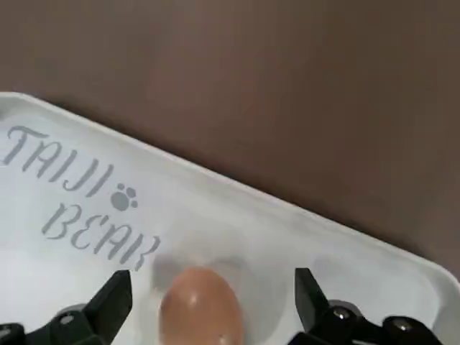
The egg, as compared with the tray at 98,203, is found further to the right in the image.
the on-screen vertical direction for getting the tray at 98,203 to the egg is down
